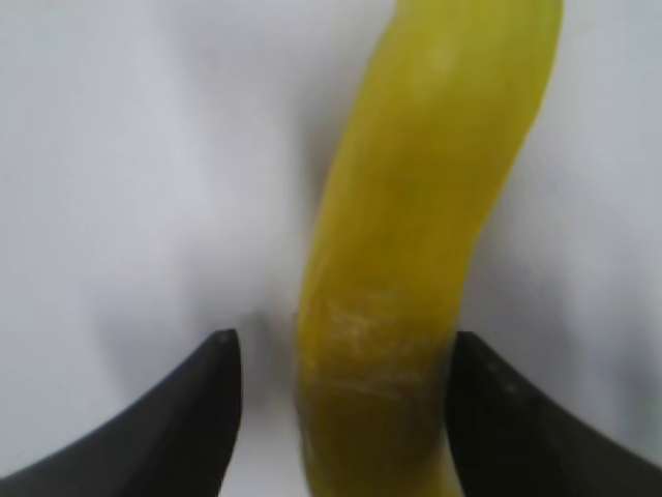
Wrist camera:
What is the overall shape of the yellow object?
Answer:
Long and gently curved
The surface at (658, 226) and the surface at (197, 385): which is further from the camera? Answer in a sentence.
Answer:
In terms of distance to the camera, between the surface at (658, 226) and the surface at (197, 385) the larger belongs to the surface at (658, 226).
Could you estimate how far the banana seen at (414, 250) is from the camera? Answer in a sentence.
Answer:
As far as I can tell, the banana seen at (414, 250) is 4.2 inches from the camera.
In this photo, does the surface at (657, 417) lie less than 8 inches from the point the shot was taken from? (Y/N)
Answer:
Y
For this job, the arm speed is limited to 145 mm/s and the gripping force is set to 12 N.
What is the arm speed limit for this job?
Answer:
145 mm/s
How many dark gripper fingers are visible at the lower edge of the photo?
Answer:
Two
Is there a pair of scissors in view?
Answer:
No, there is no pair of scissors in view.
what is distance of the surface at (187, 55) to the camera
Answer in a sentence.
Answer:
The camera is separated from the surface at (187, 55) by 4.7 inches.
